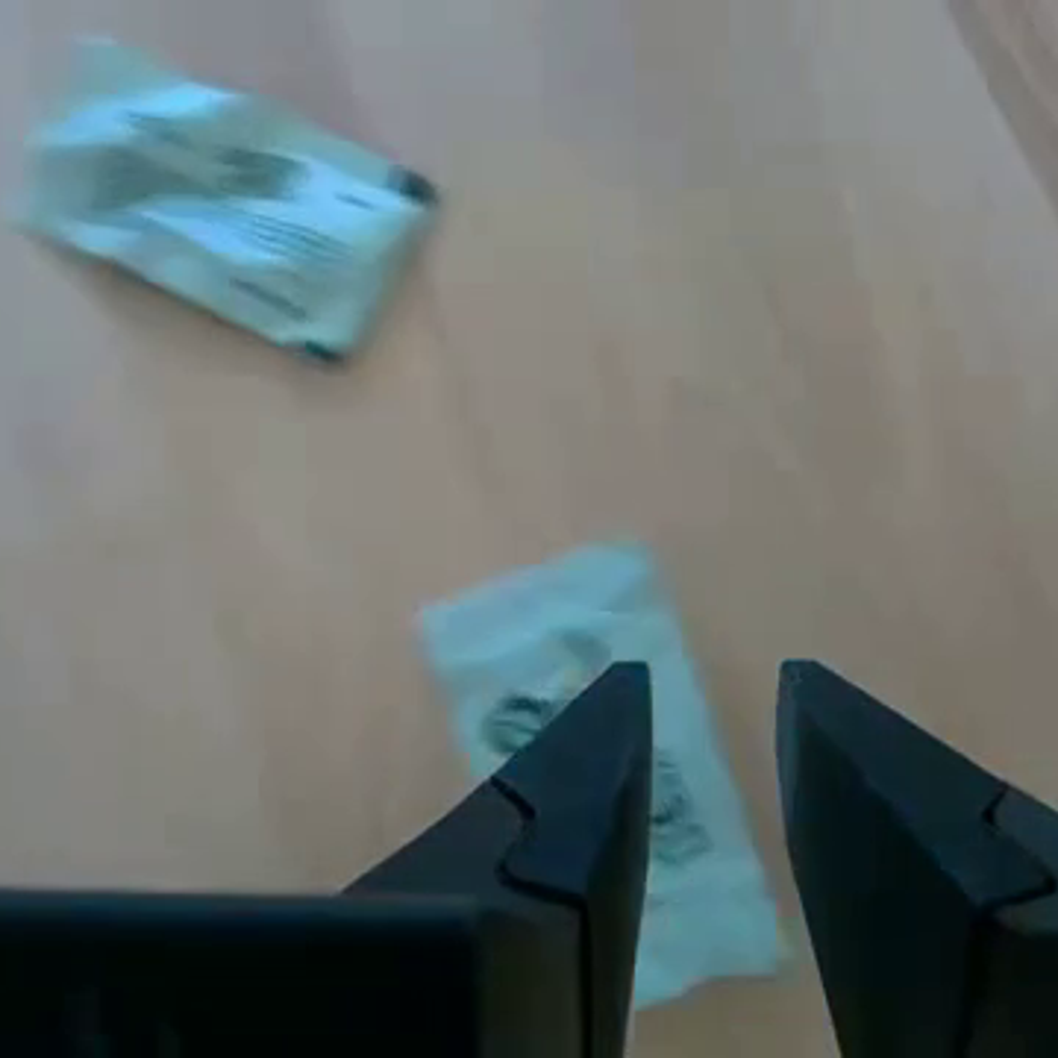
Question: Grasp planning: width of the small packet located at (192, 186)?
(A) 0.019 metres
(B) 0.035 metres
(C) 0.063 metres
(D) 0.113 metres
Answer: B

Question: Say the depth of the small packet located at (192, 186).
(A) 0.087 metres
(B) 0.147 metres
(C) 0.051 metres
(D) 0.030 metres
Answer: B

